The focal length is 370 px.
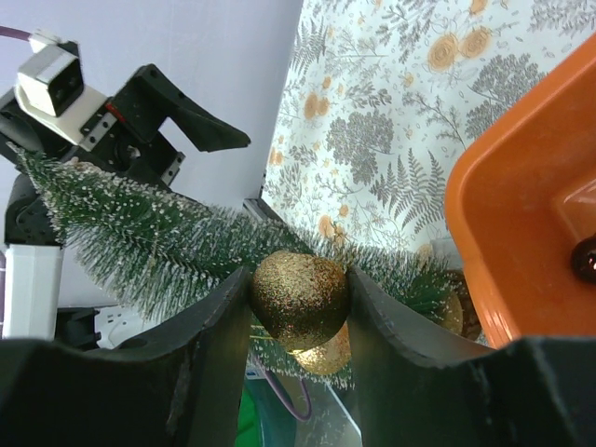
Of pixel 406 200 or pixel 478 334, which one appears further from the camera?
pixel 406 200

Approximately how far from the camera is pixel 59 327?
1.733 feet

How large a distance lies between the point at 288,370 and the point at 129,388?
228 millimetres

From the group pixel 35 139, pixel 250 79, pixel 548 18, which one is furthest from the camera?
pixel 250 79

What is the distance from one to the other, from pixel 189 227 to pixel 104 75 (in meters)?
0.601

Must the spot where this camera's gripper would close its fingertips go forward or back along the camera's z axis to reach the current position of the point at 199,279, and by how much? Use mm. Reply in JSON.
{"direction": "forward", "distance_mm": 76}

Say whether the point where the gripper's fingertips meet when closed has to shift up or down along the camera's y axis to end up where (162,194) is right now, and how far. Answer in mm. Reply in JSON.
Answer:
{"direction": "up", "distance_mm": 40}

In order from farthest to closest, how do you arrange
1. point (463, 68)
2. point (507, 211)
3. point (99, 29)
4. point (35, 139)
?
point (99, 29), point (463, 68), point (35, 139), point (507, 211)

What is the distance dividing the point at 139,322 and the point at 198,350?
21.39 inches

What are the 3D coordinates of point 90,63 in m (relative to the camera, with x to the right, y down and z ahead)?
(-0.378, -0.294, 0.647)

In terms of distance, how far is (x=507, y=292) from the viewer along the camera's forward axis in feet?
0.798

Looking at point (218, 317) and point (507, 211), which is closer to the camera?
point (218, 317)

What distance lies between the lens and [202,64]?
0.728 meters

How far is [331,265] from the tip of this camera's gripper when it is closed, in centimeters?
2.0

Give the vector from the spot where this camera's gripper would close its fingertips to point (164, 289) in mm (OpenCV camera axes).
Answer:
(-82, 18, 74)

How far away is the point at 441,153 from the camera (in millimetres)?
409

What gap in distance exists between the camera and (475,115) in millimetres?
374

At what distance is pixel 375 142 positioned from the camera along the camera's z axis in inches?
19.78

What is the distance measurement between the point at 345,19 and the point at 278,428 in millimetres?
687

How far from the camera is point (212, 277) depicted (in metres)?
0.227

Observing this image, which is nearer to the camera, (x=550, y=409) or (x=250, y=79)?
(x=550, y=409)

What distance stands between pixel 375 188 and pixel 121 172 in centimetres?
31.9

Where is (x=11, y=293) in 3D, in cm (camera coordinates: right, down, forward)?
(-34.3, 7.8, 42.6)

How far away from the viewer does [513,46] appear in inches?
13.42

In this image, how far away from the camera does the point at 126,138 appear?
1.142 ft

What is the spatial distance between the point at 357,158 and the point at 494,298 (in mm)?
334

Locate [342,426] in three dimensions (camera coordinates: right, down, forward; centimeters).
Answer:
(6.2, 30.6, 55.8)
